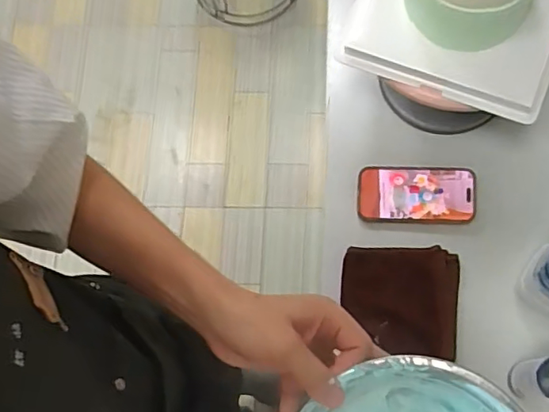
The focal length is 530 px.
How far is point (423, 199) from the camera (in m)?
0.68
